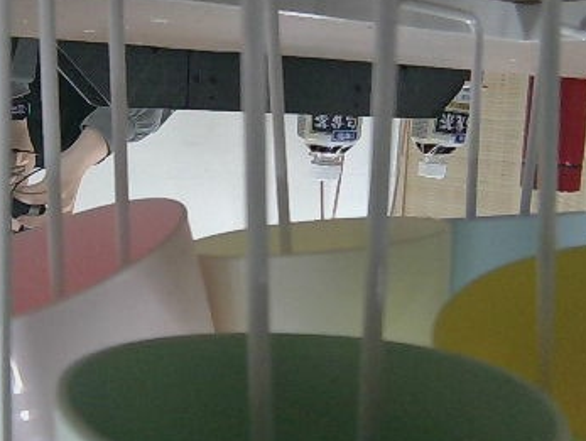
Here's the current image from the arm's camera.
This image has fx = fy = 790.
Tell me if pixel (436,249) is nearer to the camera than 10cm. nope
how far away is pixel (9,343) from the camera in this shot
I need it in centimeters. 12.4cm
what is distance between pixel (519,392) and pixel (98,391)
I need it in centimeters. 6.7cm
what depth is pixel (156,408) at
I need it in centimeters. 13.8cm
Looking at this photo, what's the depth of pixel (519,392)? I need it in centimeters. 12.4cm
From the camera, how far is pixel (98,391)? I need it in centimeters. 12.8cm
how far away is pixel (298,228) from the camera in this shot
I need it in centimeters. 24.8cm
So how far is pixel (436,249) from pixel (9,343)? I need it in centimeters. 12.3cm
